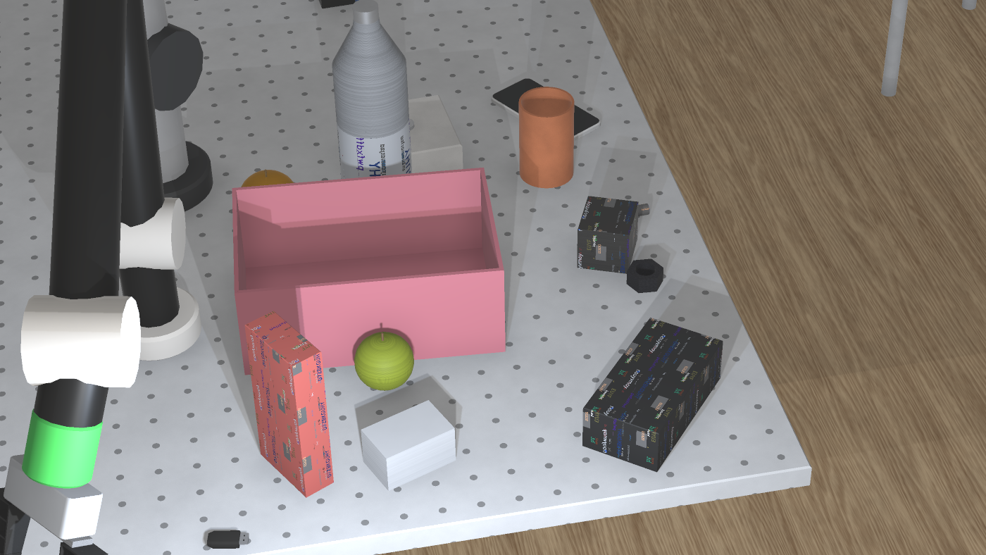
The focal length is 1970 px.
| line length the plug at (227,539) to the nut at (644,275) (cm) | 62 |
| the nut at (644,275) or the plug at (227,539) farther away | nut |
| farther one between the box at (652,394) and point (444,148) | point (444,148) |
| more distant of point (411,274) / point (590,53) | point (590,53) |
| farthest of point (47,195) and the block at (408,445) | point (47,195) |
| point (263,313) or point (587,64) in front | point (263,313) |
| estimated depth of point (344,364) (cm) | 226 |
